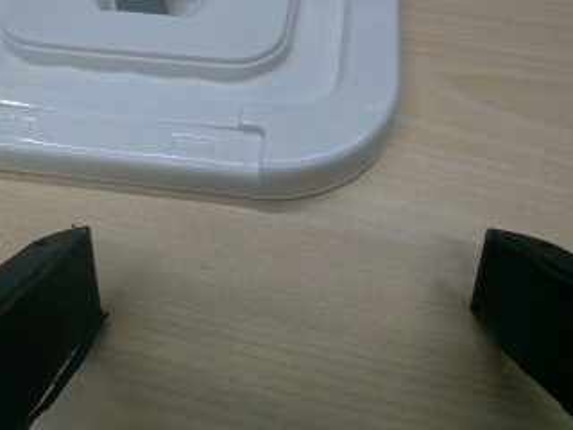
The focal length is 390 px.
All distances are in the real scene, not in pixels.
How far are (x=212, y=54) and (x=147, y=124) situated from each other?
3.2 cm

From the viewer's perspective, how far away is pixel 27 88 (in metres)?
0.110

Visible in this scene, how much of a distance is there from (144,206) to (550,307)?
94 millimetres

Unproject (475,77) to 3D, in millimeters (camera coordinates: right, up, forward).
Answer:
(65, 47, 140)

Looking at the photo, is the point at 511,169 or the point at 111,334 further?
the point at 511,169

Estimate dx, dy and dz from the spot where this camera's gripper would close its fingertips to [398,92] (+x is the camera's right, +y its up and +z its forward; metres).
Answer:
(0.035, 0.043, 0.005)

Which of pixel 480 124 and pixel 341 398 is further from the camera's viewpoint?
pixel 480 124

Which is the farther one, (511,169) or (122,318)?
(511,169)

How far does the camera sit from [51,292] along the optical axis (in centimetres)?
6.3

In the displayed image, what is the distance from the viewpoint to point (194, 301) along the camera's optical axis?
9.6 centimetres

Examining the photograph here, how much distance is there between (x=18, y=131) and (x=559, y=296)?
0.130m

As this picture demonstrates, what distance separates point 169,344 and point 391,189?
74 mm

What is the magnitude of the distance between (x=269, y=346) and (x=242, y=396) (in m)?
0.013

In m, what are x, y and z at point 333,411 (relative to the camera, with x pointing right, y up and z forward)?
(0.010, -0.044, 0.088)

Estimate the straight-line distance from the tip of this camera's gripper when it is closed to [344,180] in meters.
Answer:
0.025

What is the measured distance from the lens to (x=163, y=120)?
108 mm

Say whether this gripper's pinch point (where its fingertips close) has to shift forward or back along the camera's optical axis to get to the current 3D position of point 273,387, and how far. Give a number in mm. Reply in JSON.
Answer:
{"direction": "back", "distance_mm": 24}

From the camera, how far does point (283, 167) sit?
0.339 feet

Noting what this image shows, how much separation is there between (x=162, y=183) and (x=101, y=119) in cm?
2.6

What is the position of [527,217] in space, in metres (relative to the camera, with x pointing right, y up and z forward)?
(0.067, -0.001, 0.115)

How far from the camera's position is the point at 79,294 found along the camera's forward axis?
0.071 metres

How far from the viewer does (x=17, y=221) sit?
10.1 cm

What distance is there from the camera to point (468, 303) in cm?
10.2

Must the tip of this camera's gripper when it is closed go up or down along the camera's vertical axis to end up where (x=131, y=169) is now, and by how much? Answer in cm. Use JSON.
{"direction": "up", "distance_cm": 1.9}

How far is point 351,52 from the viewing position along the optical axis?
12.3cm
